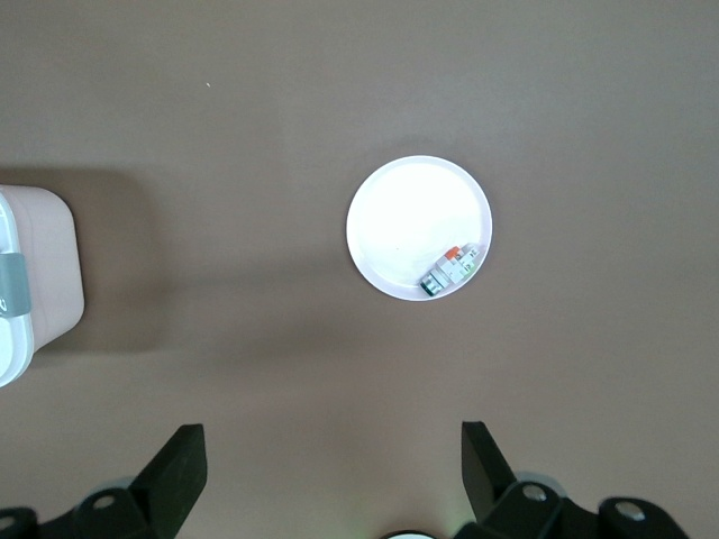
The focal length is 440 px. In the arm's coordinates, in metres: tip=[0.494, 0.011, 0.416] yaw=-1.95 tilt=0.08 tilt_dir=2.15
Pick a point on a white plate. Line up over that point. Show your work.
White plate: pixel (420, 207)
Where the gripper would land: (365, 258)
Offset right in the image ≈ 0.072 m
Offset up in the image ≈ 0.066 m
Image right, in the arm's axes = (cos(yaw), sin(yaw)) = (cos(-1.95), sin(-1.95)) = (-0.370, -0.929)
Image up, in the arm's axes = (-sin(yaw), cos(yaw)) = (0.929, -0.370)
Move = offset right × image right + offset up × image up = 0.072 × (-0.370, -0.929) + 0.066 × (0.929, -0.370) = (0.035, -0.091) m
Goal = tip + move = (0.494, 0.011) + (0.035, -0.091) = (0.529, -0.080) m
Length of the move = √(0.035² + (-0.091)²) = 0.097 m
Already lined up (within 0.02 m)? 0.097 ≥ 0.02, so no
